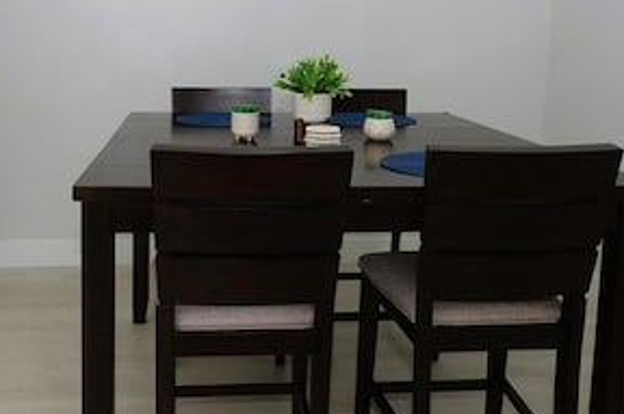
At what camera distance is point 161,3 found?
10.9ft

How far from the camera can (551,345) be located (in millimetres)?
1765

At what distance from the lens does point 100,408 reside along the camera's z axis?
5.39ft

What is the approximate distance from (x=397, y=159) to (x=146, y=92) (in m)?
1.88

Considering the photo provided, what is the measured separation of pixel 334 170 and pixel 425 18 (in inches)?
94.9

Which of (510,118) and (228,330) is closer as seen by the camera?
(228,330)

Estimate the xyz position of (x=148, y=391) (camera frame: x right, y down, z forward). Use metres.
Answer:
(-0.57, 0.63, 2.47)

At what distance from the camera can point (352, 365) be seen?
8.86ft

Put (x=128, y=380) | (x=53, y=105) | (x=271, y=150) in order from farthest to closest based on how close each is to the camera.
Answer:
(x=53, y=105), (x=128, y=380), (x=271, y=150)

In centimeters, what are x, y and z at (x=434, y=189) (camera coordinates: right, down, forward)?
(25, -4, 152)

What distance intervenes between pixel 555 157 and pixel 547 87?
246cm

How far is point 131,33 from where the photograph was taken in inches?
132

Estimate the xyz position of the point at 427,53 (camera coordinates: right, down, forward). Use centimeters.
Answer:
(60, -81, 365)

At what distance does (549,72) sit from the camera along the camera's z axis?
3.76 m

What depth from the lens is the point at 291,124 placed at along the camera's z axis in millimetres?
2598

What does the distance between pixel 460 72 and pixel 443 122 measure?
106 centimetres

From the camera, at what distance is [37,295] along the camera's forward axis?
126 inches

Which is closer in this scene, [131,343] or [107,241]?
[107,241]

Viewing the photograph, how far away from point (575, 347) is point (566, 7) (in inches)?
92.9

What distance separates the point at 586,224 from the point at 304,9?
222cm

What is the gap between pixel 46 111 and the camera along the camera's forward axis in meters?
3.37

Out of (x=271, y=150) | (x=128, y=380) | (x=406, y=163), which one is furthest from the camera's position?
(x=128, y=380)

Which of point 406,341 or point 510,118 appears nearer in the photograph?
point 406,341
